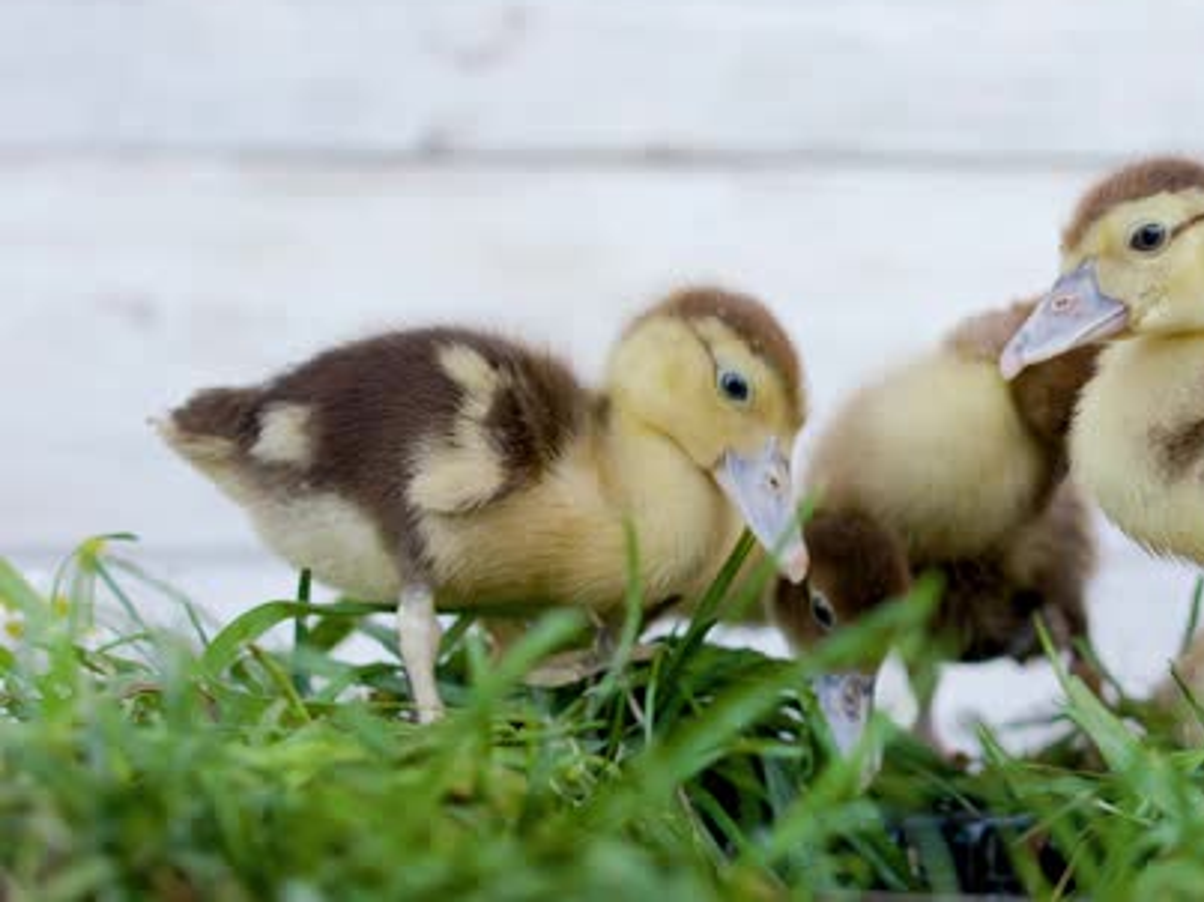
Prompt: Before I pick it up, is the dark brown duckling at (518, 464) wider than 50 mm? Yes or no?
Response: Yes

